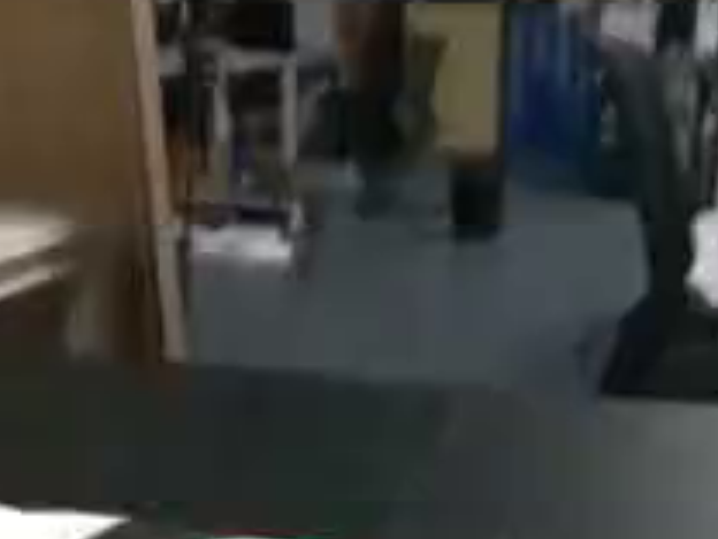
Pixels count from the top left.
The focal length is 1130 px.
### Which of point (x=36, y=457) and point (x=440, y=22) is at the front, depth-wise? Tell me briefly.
Point (x=36, y=457) is nearer the lens.

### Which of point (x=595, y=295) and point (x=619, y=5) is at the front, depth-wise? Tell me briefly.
Point (x=595, y=295) is nearer the lens.

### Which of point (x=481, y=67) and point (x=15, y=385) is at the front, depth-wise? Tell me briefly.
Point (x=15, y=385) is nearer the lens.

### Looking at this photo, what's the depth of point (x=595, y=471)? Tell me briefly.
Roughly 0.55 meters from the viewpoint.

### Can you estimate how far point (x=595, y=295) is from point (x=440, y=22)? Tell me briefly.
Roughly 3.38 meters in a straight line.

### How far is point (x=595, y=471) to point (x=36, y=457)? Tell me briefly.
Around 0.29 meters, point to point.

